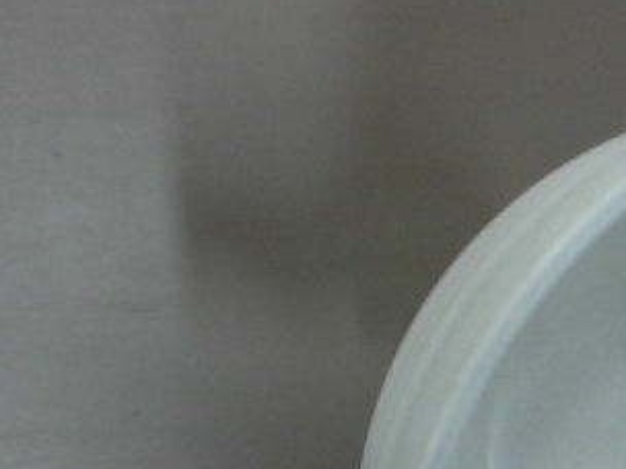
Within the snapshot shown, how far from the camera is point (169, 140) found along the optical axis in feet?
0.806

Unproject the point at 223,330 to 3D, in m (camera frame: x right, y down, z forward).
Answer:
(-0.024, 0.025, 0.258)

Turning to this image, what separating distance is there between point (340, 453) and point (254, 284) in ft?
0.176

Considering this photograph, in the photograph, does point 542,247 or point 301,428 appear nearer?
point 542,247

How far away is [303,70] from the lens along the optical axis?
0.244 metres

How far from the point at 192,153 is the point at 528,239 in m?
0.123

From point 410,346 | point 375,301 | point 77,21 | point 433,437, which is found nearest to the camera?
point 433,437

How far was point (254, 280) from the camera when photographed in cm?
25.6

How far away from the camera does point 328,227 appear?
254 mm

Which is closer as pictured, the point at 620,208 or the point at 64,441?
the point at 620,208

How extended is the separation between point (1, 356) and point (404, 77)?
12.9 cm

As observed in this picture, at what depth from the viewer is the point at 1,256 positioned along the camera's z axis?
9.83 inches

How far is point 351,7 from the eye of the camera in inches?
9.49

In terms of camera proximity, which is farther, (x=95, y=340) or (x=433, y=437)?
(x=95, y=340)

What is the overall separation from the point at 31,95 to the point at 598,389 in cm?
15.2

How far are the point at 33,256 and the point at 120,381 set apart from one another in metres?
0.041

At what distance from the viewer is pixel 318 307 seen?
25.9 cm

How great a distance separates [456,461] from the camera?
7.94 inches

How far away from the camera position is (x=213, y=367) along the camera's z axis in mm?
260

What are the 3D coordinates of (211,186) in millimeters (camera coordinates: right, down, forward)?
(-26, -13, 249)

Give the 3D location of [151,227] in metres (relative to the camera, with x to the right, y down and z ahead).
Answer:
(-0.042, -0.002, 0.251)

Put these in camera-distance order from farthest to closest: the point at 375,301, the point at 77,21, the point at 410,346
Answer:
the point at 375,301 → the point at 77,21 → the point at 410,346
